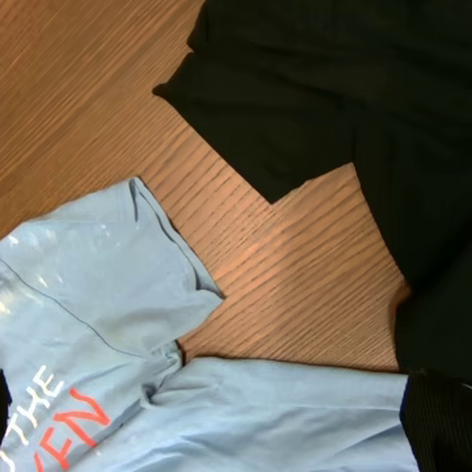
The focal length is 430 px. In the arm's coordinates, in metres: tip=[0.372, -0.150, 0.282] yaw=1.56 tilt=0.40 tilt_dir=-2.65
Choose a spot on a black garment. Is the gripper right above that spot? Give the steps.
Black garment: at (460, 93)
Where the gripper would land: (272, 248)
Offset right in the image ≈ 0.143 m
Offset up in the image ≈ 0.126 m
Image right, in the arm's axes = (cos(yaw), sin(yaw)) = (cos(1.56), sin(1.56)) = (0.011, 1.000)
Image up, in the arm's axes = (-sin(yaw), cos(yaw)) = (-1.000, 0.011)
Move = offset right × image right + offset up × image up = 0.143 × (0.011, 1.000) + 0.126 × (-1.000, 0.011) = (-0.124, 0.144) m
New position = tip + move = (0.372, -0.150) + (-0.124, 0.144) = (0.248, -0.006) m
Length of the move = √((-0.124)² + 0.144²) = 0.190 m
Lined up (within 0.02 m)? 0.190 ≥ 0.02, so no
